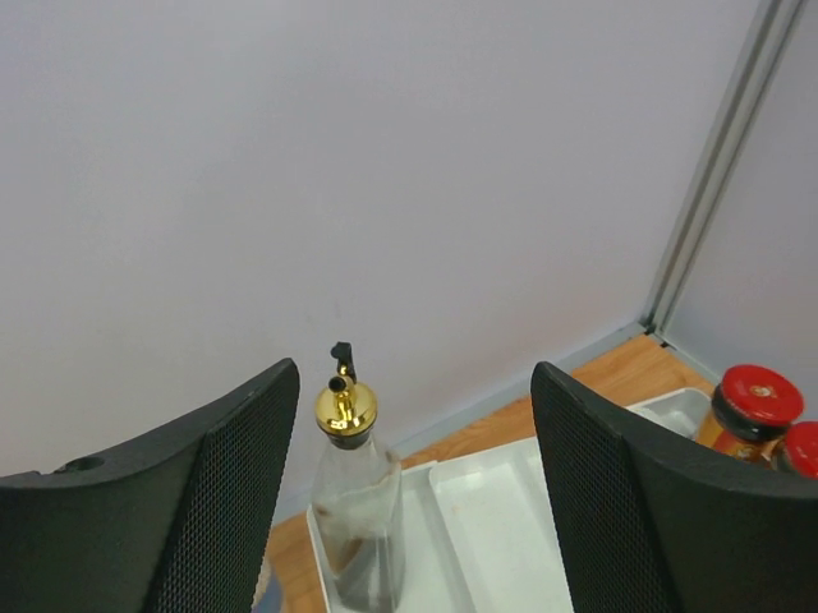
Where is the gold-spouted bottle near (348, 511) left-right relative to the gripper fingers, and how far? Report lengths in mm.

left: 43 mm

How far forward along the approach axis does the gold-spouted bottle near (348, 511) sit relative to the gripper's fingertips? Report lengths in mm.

27 mm

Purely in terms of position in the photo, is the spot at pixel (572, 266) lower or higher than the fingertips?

higher

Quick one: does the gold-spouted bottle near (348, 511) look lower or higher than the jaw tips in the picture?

lower

